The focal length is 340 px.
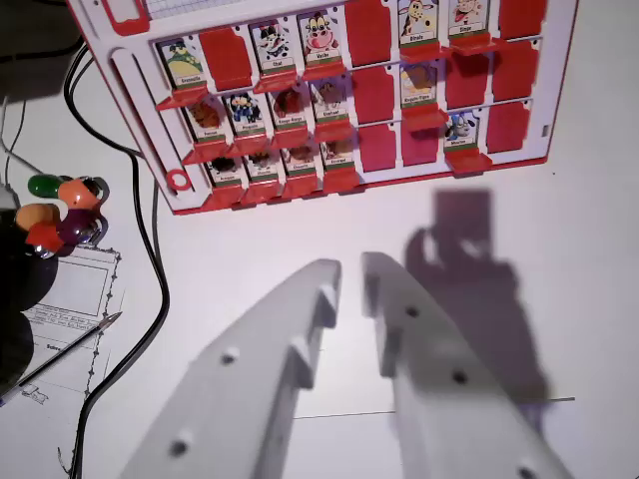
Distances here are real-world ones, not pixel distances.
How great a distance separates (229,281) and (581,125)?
0.31 meters

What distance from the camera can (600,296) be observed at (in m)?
0.25

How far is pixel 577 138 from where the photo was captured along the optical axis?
0.895 ft

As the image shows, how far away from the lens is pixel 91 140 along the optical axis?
0.33 m

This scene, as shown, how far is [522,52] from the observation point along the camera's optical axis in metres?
0.22

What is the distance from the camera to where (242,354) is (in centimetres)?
6.4

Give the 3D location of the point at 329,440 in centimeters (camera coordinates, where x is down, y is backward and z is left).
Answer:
(15.8, -25.7, -0.7)

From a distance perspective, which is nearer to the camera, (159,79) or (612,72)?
(159,79)

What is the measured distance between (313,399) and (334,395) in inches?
0.68

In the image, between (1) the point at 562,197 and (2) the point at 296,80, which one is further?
(1) the point at 562,197

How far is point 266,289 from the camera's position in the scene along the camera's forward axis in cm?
28.5

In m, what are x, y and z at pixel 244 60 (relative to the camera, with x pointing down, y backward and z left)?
(-0.110, -0.228, 0.050)

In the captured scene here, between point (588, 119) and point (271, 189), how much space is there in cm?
25.8

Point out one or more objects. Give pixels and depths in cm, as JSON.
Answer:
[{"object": "colourful toy", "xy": [62, 207], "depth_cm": 32.2}, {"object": "pen", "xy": [71, 346], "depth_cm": 29.6}, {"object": "printed sheet", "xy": [74, 294], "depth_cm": 30.7}]

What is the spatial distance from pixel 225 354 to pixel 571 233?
285 millimetres

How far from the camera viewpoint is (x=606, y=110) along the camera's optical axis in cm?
27.4

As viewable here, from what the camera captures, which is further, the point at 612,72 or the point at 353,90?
the point at 612,72

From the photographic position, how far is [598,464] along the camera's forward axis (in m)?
0.23
